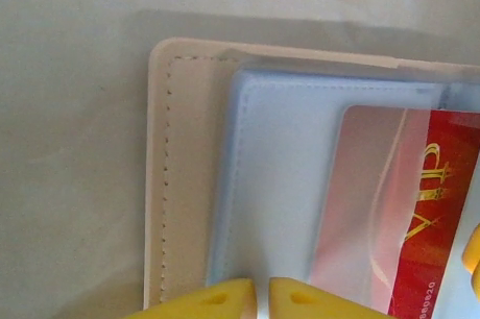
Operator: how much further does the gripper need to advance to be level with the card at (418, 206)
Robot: 3 centimeters
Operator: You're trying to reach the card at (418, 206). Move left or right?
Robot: right
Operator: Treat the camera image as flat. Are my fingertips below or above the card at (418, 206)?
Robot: below
